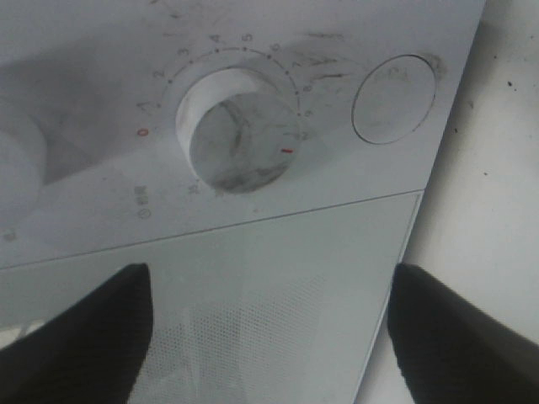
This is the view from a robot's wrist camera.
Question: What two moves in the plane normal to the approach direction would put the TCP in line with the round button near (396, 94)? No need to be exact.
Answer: Right by 0.05 m, up by 0.05 m

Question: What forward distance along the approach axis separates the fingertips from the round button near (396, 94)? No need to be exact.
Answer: 0.06 m

